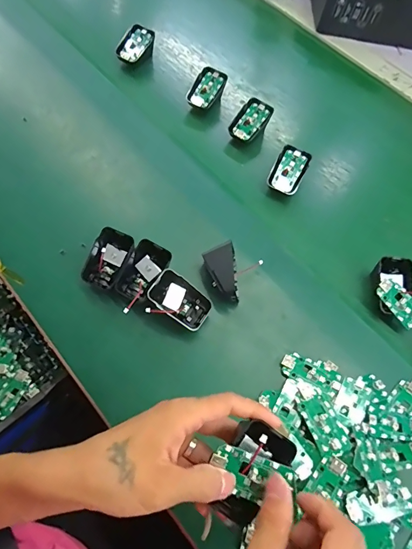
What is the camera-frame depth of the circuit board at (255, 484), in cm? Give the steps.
Edge pixels: (209, 505), (297, 505)
Real size parallel to the image plane ≈ 6.3 cm
Size in the image = 297 − 209 = 88 px
Focal length ≈ 380 px
Distance = focal length × real size / size in the image = 380 × 6.3 / 88 = 27.2 cm
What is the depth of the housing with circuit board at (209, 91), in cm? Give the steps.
Edge pixels: (217, 71), (196, 108)
Real size parallel to the image plane ≈ 6.9 cm
Size in the image = √((217 − 196)² + (108 − 71)²) = 43 px
Distance = focal length × real size / size in the image = 380 × 6.9 / 43 = 61.0 cm
